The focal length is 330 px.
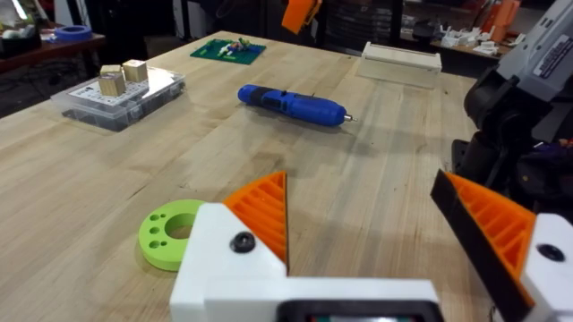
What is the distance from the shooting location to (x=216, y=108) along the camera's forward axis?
0.589 meters

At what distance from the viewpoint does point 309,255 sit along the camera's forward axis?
0.346 meters

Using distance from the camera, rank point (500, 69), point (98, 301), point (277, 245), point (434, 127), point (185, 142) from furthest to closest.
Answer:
point (434, 127) → point (185, 142) → point (500, 69) → point (98, 301) → point (277, 245)

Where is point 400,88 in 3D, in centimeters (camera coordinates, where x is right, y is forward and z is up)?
(26.0, 72.6, 17.0)

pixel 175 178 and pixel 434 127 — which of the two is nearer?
pixel 175 178

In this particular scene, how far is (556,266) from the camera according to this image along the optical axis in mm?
85

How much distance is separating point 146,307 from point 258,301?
26.5 cm

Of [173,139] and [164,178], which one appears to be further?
[173,139]

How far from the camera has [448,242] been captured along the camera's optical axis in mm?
372

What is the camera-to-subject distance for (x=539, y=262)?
0.285 feet

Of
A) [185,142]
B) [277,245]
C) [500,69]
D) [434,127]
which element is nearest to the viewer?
[277,245]

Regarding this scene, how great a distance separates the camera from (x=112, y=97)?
51.2cm

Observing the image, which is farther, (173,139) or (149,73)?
(149,73)

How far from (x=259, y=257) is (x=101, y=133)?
0.498 m

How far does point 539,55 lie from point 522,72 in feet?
0.069

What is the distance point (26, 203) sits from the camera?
0.374 m

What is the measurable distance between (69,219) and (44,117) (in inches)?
10.26

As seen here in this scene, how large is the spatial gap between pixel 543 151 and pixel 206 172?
17.73 inches

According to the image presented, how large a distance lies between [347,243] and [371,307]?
30.1cm

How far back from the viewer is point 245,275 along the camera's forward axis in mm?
81

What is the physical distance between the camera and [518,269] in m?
0.088

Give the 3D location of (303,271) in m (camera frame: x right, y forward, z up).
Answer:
(0.019, 0.330, -0.109)

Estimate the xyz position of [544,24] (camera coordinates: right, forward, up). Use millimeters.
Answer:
(260, 324, 139)
